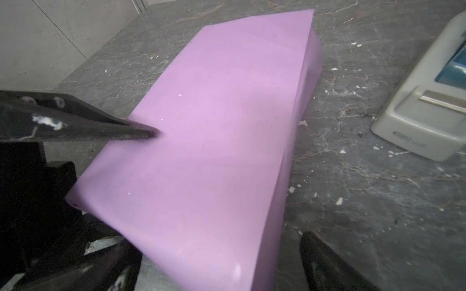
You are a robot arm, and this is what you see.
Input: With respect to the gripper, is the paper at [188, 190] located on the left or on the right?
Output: Left.
